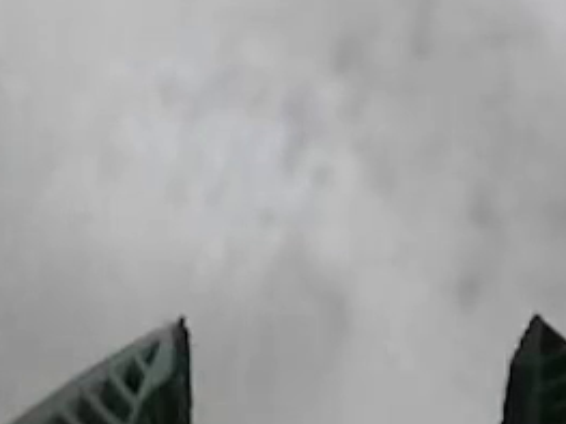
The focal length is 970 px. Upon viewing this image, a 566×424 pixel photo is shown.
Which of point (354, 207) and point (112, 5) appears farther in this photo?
point (112, 5)

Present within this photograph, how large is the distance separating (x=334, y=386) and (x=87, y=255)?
59mm

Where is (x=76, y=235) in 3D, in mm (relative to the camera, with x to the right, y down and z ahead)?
(-44, 5, 207)

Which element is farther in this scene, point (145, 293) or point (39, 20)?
point (39, 20)

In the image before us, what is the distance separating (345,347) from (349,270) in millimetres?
16

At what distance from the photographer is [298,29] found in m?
0.218

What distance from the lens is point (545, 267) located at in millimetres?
189

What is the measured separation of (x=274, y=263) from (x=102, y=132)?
0.051 metres

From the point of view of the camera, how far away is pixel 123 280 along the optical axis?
0.202 meters

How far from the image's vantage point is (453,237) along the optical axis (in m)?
0.194

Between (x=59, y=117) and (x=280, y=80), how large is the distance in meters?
0.051

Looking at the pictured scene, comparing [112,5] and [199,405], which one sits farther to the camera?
[112,5]

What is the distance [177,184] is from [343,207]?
0.036m

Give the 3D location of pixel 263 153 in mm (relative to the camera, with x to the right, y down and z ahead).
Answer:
(-4, -12, 208)

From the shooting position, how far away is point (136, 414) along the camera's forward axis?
10.8 centimetres

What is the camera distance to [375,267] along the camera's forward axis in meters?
0.194

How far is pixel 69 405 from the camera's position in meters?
0.110

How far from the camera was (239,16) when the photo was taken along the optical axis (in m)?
0.222

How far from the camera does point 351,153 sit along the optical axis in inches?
8.05

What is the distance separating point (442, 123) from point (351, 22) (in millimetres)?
32

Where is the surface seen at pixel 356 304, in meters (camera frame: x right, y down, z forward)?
(0.014, 0.018, 0.192)
